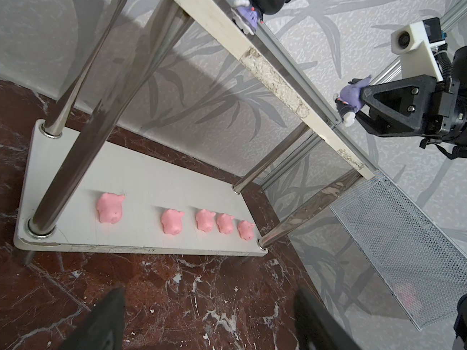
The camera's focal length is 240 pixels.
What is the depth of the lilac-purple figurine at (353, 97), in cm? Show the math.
Real size ≈ 3.3 cm
Edge pixels: (341, 91), (364, 103)
Size in the image = √((364 - 341)² + (103 - 91)²) = 26 px
Distance from the camera = focal length · real size / size in the image = 240 · 3.3 / 26 = 30.5 cm
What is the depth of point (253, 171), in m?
0.648
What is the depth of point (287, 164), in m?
1.025
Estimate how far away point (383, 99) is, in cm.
33.5
